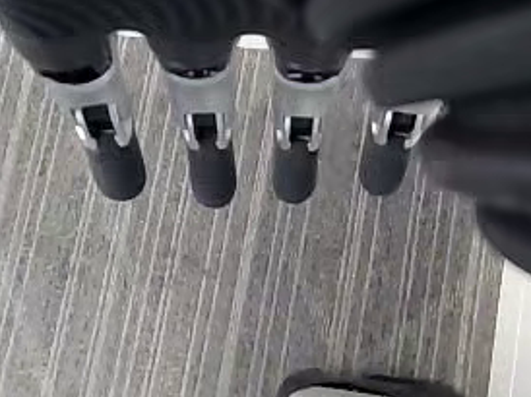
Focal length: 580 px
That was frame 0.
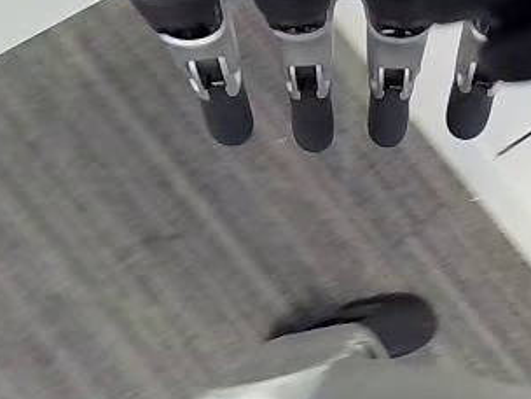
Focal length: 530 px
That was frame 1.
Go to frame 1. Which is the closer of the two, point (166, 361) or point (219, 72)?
point (219, 72)
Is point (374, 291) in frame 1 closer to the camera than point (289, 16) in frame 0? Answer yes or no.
No
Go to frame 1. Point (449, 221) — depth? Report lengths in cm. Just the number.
60.3
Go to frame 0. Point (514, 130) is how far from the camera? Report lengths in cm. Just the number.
7.0
